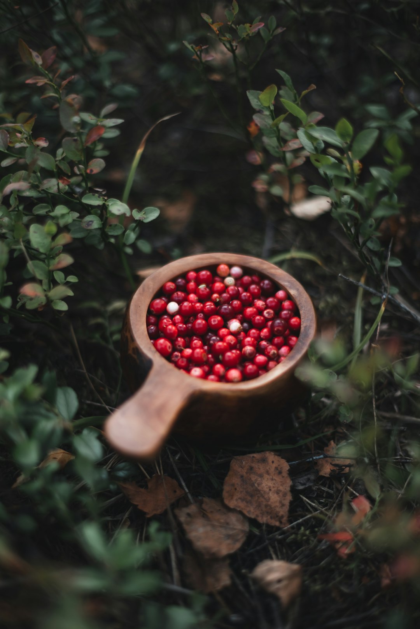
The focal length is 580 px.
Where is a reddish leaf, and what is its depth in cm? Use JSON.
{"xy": [213, 527], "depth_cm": 28.6}
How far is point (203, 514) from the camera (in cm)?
29.4
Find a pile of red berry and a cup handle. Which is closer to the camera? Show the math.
Pile of red berry: at (223, 324), depth ≈ 33.9 cm
Cup handle: at (148, 414), depth ≈ 26.8 cm
Comparison: 26.8 < 33.9
Answer: cup handle
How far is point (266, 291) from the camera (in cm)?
35.2
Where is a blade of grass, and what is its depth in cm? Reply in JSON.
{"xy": [357, 317], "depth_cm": 36.3}
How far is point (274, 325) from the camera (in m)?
0.327
